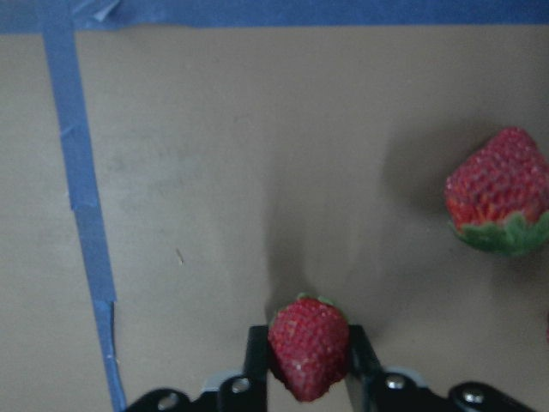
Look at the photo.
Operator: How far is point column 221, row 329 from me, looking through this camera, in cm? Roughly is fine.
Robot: 16 centimeters or so.
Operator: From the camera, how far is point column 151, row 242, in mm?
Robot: The camera is 148 millimeters from point column 151, row 242.
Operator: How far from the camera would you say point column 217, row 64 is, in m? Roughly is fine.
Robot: Its depth is about 0.13 meters.
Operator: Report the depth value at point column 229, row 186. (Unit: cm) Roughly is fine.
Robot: 14 centimeters, roughly.
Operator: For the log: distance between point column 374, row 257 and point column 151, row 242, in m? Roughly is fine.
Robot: Close to 0.08 meters.
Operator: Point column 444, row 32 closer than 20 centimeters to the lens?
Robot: yes
